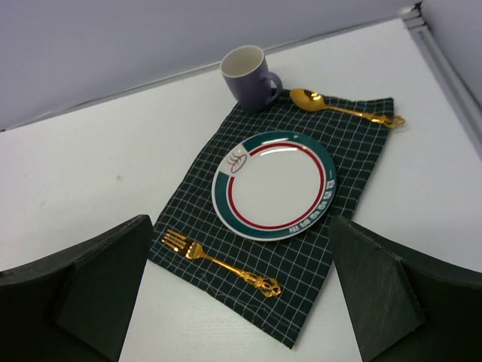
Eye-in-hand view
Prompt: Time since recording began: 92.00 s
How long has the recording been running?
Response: 92.00 s

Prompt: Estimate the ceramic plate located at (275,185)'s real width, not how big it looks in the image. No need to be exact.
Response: Roughly 20 centimetres

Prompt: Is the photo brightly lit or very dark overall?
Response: Fairly brightly lit.

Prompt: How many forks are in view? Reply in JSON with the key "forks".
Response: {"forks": 1}

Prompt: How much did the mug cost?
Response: Can't tell from the photo.

